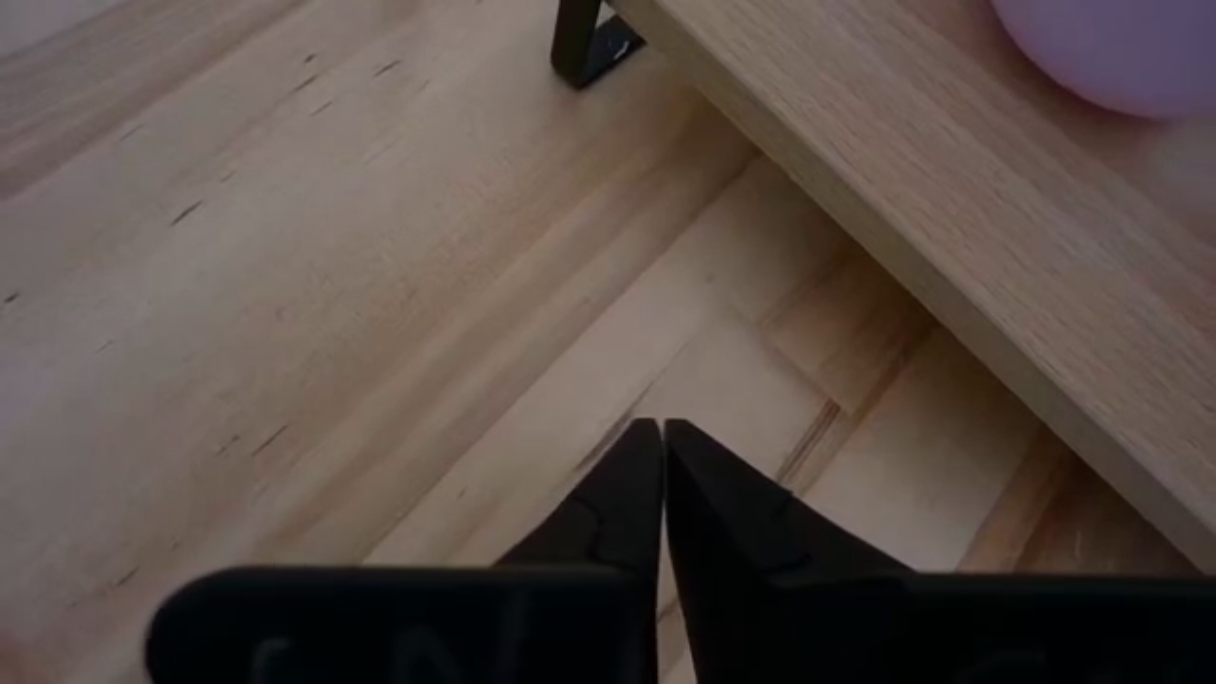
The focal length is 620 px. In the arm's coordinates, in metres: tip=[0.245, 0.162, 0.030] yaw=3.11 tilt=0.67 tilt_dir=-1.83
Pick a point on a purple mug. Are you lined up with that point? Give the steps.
Purple mug: at (1121, 46)
Spot straight below the gripper: (625, 476)
Error right in the picture ~ 0.096 m
Error up in the picture ~ 0.086 m
Picture right, in the arm's axes = (cos(yaw), sin(yaw)) = (cos(3.11), sin(3.11)) = (-1.000, 0.032)
Picture up, in the arm's axes = (-sin(yaw), cos(yaw)) = (-0.032, -1.000)
Move = error right * picture right + error up * picture up = 0.096 * (-1.000, 0.032) + 0.086 * (-0.032, -1.000) = (-0.099, -0.083) m
Target = tip + move = (0.245, 0.162) + (-0.099, -0.083) = (0.146, 0.079) m
Distance to move = sqrt((-0.099)**2 + (-0.083)**2) = 0.129 m
Lined up (within 0.02 m)? 0.129 >= 0.02, so no
